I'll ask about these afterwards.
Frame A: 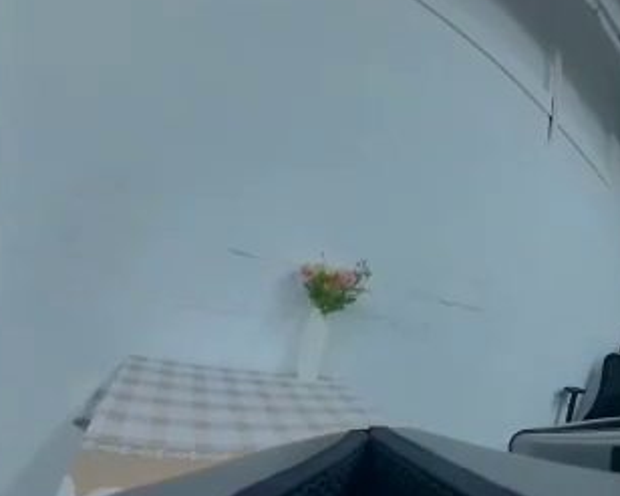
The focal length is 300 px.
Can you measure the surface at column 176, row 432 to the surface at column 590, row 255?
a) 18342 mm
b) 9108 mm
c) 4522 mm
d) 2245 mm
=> d
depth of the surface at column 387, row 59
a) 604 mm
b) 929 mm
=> b
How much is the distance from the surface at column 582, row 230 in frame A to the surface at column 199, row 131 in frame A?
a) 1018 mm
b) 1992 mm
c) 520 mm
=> b
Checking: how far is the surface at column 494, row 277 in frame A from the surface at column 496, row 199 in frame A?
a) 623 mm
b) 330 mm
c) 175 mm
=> b
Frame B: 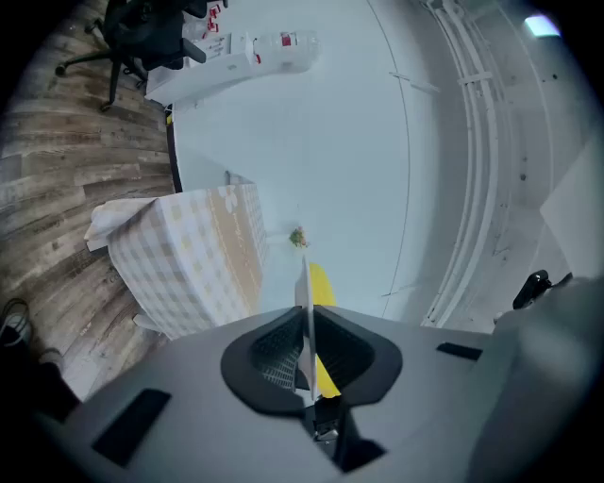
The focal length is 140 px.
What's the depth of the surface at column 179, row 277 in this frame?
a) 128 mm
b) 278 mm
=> b
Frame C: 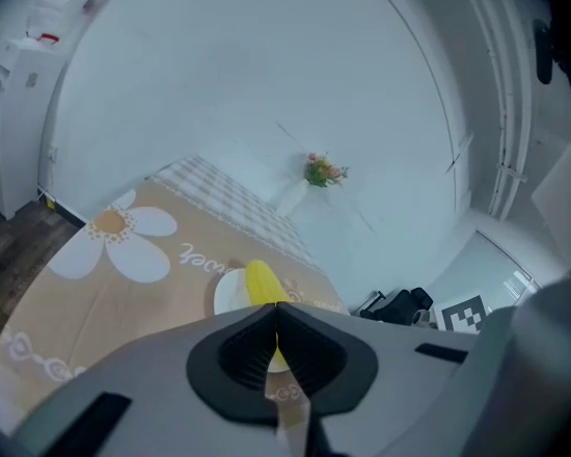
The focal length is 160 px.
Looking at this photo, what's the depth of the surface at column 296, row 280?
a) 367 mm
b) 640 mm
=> a
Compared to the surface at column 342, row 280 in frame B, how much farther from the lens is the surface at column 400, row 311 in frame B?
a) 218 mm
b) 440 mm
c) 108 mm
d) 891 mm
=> b
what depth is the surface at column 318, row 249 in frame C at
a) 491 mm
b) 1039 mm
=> b
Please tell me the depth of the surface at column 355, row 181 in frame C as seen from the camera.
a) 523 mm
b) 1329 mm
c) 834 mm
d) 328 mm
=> c
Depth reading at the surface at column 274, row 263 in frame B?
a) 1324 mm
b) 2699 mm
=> a
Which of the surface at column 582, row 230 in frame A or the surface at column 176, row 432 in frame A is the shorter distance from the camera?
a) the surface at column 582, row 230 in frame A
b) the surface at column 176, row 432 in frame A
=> b
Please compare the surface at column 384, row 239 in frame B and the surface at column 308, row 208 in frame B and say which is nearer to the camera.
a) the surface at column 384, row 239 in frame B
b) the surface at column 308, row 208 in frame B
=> b
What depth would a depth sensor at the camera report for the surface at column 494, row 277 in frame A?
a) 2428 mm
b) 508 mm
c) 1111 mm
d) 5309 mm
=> c
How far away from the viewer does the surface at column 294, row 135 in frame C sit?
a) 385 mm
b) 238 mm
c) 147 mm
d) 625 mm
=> d
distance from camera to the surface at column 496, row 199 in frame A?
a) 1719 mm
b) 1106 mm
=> b
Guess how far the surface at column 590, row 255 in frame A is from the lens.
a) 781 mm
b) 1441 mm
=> b
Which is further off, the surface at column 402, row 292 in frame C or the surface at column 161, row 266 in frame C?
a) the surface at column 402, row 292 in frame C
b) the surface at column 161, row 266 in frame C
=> a
